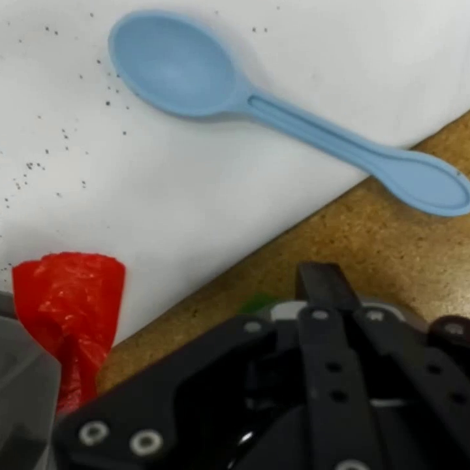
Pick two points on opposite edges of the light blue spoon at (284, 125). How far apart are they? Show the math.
Real span ~ 13.8 cm
Edges: (112, 29), (445, 216)
Span in the image = sqrt((445 - 112)**2 + (216 - 29)**2) = 382 px
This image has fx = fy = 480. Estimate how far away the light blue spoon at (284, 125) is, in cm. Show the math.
Distance from the camera = focal length * real span / span in the image = 480 * 13.8 / 382 = 17.3 cm
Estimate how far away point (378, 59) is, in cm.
17.4
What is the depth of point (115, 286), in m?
0.20
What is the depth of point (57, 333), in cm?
18.7
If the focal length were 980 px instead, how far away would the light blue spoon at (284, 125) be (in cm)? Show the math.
Distance from the camera = focal length * real span / span in the image = 980 * 13.8 / 382 = 35.4 cm
